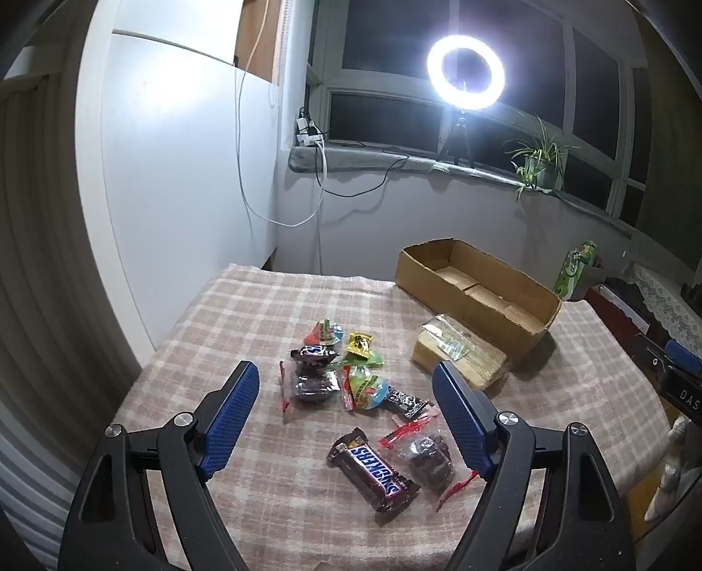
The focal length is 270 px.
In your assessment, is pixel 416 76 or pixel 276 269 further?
pixel 416 76

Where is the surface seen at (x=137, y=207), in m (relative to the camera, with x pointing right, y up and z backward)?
(-0.244, 0.098, -0.234)

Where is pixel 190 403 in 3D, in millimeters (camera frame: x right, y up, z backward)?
(-163, -117, -230)

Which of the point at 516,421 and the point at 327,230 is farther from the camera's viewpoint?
the point at 327,230

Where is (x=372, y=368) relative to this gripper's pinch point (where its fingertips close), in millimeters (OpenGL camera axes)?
(31, -54, -174)

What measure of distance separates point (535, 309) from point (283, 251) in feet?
2.510

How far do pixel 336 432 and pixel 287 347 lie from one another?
0.425ft

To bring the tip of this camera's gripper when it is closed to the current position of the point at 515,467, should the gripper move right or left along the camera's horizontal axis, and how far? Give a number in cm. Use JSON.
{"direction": "right", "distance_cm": 4.4}

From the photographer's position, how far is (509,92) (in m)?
1.082

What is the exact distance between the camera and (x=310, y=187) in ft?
2.551

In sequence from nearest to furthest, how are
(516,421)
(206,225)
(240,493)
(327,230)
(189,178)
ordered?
(516,421)
(240,493)
(189,178)
(206,225)
(327,230)

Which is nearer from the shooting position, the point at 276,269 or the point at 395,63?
the point at 276,269

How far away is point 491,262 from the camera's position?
461 mm

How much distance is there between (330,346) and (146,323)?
24.3cm

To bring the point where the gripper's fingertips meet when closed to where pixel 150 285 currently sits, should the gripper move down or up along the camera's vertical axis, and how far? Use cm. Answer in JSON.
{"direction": "up", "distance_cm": 4.4}

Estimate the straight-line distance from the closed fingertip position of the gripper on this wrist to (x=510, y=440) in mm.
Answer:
87

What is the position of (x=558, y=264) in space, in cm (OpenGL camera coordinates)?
(86.7, 11.3, -84.7)

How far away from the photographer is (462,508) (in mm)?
159

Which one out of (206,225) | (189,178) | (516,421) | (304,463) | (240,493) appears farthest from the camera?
(206,225)

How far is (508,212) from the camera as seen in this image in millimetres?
767

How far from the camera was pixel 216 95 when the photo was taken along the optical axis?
327 millimetres

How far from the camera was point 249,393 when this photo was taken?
100 mm

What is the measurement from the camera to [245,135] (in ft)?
1.585

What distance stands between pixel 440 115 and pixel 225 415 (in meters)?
1.689

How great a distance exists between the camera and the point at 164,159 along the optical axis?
26.1cm

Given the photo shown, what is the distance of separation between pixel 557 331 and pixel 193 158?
679 millimetres

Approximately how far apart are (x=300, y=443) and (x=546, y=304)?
437 mm
